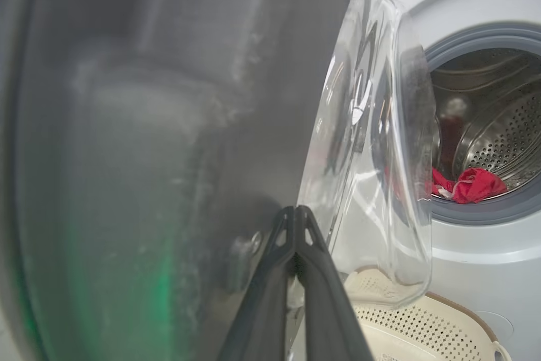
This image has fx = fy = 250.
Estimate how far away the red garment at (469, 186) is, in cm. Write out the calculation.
Actual size: about 6.9 cm
Edges: (469, 169), (469, 202)
Size in pixels = 202 - 169 = 33 px
Distance = focal length * actual size / size in pixels = 250 * 6.9 / 33 = 52.3 cm
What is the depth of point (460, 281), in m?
0.50
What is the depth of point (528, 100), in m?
0.58
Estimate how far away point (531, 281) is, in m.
0.44
